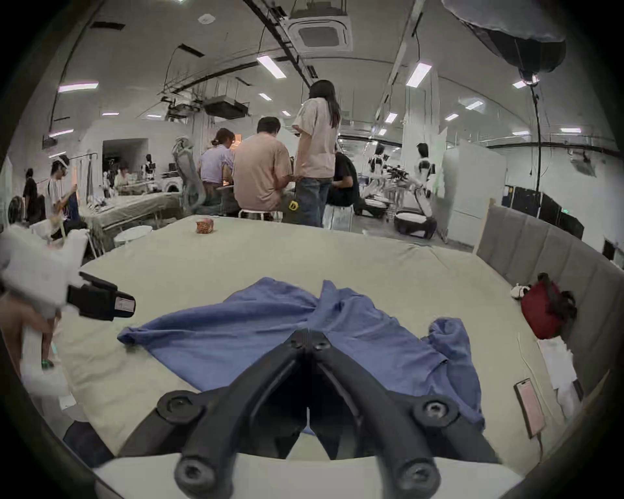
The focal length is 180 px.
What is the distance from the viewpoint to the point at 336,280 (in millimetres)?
510

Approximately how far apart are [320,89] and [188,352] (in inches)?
62.15

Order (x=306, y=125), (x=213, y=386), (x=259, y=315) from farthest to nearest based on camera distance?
(x=306, y=125), (x=259, y=315), (x=213, y=386)

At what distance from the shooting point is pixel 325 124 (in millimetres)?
1102

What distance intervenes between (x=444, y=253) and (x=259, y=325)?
820 millimetres

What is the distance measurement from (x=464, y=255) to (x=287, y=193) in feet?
4.205

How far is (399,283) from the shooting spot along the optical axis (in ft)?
1.656

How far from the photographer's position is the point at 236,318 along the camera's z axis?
31.3 cm

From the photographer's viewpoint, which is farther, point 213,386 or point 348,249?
point 348,249

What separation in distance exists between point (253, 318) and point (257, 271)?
0.216m

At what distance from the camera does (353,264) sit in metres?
0.591

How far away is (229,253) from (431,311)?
25.19 inches

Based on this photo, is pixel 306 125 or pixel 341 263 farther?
pixel 306 125

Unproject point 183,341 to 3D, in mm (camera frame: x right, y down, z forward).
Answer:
(-225, 161, 246)

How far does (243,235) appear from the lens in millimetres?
745

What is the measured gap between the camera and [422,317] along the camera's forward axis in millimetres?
380

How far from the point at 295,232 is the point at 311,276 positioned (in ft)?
1.092

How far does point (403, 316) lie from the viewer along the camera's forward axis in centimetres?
38.7

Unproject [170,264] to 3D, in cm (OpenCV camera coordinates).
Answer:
(-47.2, 4.8, 50.1)

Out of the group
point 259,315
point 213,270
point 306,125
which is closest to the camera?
point 259,315

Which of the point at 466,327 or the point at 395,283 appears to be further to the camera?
the point at 395,283

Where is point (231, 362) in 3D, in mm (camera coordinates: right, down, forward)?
(-124, 173, 235)

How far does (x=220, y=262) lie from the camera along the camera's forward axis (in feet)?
1.778
